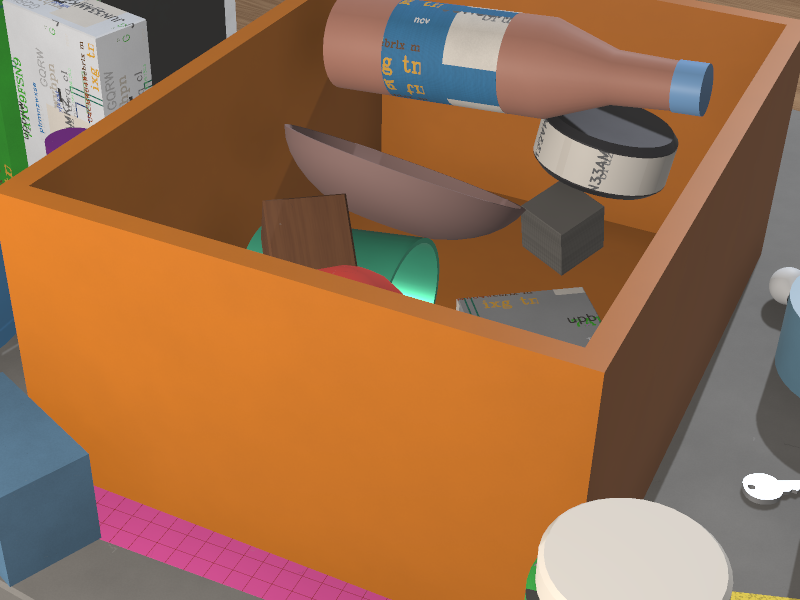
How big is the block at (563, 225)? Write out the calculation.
Actual size ≈ 5.3 cm
Edges: (528, 250), (597, 202)
Size in pixels = √((597 - 528)² + (250 - 202)²) = 84 px
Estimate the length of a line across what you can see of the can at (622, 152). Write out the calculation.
Actual size ≈ 8.4 cm
Edges: (535, 142), (673, 159)
Size in pixels = √((673 - 535)² + (159 - 142)²) = 139 px
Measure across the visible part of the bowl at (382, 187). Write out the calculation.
Actual size ≈ 12.5 cm
Edges: (292, 155), (499, 229)
Size in pixels = √((499 - 292)² + (229 - 155)²) = 220 px
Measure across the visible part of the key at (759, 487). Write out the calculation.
Actual size ≈ 2.5 cm
Edges: (742, 485), (788, 493)
Size in pixels = √((788 - 742)² + (493 - 485)²) = 47 px
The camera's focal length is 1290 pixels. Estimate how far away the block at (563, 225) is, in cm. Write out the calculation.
Distance = focal length × actual size / size in pixels = 1290 × 5.3 / 84 = 81.4 cm
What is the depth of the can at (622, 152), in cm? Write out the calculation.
Distance = focal length × actual size / size in pixels = 1290 × 8.4 / 139 = 78.0 cm
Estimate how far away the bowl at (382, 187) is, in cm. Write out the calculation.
Distance = focal length × actual size / size in pixels = 1290 × 12.5 / 220 = 73.3 cm
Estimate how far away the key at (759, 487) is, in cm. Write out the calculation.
Distance = focal length × actual size / size in pixels = 1290 × 2.5 / 47 = 68.6 cm
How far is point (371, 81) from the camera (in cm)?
79.6
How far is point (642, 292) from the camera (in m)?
0.546
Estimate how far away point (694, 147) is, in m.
0.863
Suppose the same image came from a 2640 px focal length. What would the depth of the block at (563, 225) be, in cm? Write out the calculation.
Distance = focal length × actual size / size in pixels = 2640 × 5.3 / 84 = 166.6 cm
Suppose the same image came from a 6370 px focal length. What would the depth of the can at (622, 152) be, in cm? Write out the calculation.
Distance = focal length × actual size / size in pixels = 6370 × 8.4 / 139 = 384.9 cm
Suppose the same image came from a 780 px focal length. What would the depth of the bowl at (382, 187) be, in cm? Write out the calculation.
Distance = focal length × actual size / size in pixels = 780 × 12.5 / 220 = 44.3 cm
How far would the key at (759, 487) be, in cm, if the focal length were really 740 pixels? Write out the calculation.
Distance = focal length × actual size / size in pixels = 740 × 2.5 / 47 = 39.4 cm
